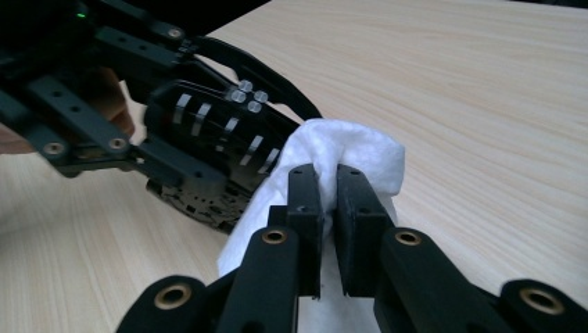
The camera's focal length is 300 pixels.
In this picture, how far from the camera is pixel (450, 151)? 22.9 cm.
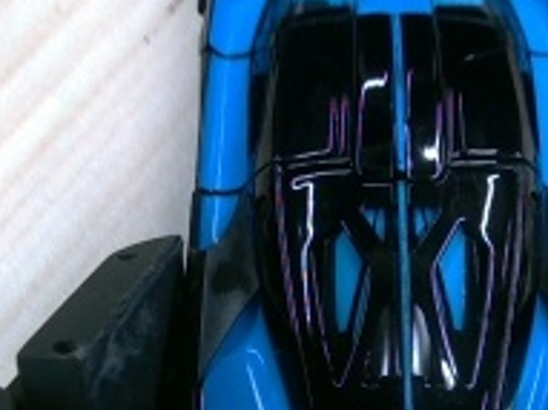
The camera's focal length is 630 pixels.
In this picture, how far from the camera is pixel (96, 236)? 13.4 cm.
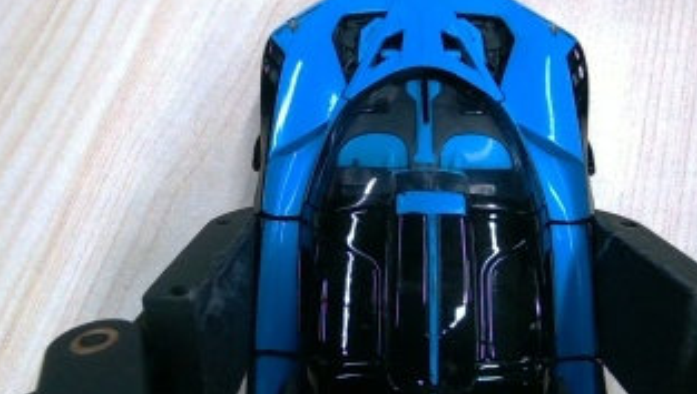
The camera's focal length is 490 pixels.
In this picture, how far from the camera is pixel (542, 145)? 8.3 cm.
